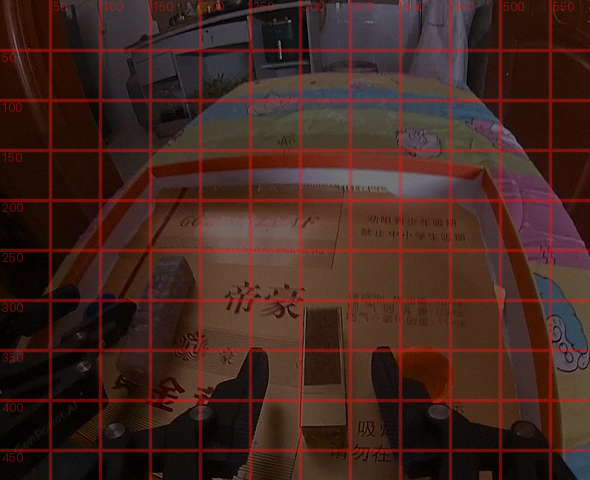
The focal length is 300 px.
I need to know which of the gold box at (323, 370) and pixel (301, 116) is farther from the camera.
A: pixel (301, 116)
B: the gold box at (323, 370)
A
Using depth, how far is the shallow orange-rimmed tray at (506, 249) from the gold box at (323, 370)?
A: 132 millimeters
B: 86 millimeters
A
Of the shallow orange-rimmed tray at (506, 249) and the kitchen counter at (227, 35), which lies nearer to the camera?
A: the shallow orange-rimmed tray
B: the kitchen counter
A
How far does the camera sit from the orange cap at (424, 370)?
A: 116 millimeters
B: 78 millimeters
A
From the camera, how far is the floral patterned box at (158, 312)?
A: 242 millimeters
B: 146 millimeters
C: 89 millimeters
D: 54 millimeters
B
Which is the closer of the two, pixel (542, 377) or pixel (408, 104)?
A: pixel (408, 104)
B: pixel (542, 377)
B
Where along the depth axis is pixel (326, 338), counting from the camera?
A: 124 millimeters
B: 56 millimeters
A
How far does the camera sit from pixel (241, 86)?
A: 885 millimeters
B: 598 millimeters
B
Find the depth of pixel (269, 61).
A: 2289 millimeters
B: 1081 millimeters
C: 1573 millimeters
C
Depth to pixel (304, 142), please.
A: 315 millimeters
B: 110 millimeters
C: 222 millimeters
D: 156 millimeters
A
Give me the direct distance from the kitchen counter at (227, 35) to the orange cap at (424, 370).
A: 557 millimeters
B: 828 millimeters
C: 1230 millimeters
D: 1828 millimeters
D
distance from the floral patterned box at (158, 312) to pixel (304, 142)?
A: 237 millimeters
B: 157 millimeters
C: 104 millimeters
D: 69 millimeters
A
